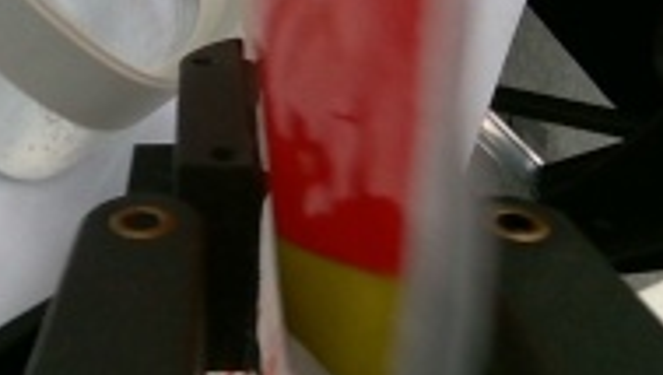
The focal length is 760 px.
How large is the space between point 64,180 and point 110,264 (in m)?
0.214

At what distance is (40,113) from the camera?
207 millimetres

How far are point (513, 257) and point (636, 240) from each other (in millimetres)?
503

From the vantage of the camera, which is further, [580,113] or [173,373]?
[580,113]

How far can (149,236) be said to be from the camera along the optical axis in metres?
0.072

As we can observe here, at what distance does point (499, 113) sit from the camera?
1466mm

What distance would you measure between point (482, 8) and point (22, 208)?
30.2 centimetres

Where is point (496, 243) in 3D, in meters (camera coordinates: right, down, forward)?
(0.015, 0.005, 0.076)

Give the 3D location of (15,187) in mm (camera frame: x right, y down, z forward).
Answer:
(-110, 1, 255)

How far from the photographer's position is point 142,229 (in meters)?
0.076

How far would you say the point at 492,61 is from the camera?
1.478 ft

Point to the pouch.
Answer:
(356,5)

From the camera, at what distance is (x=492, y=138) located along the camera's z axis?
1.459 meters

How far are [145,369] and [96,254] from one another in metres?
0.016

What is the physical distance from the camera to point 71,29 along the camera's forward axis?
16.9 centimetres

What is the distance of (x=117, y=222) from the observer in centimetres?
7.4
